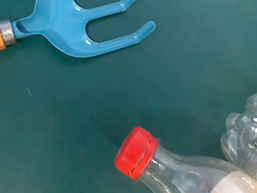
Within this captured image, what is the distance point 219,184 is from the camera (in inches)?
6.51

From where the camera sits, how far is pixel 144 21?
0.770 ft

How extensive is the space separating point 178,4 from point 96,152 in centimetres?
14.8

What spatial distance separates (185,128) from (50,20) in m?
0.140

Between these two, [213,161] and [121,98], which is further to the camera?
[121,98]

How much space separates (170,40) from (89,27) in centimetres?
7.5

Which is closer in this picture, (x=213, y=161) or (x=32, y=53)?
(x=213, y=161)

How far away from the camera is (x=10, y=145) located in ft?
0.643

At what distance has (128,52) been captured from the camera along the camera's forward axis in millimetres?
226

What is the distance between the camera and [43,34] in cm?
20.6

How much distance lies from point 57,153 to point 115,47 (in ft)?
0.295

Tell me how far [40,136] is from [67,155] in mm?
23

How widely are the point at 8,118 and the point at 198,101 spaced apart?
153 millimetres

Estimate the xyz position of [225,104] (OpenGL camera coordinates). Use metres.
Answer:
(0.090, -0.007, -0.235)

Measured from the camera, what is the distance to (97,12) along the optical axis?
0.732 ft

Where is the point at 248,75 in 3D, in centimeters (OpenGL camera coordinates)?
(11.7, 1.9, -24.5)

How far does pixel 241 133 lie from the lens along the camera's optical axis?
0.633 ft

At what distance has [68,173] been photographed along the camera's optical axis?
19.9 centimetres

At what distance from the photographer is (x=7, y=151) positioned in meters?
0.195

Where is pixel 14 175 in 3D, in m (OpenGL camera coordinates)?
(-0.078, -0.050, -0.193)
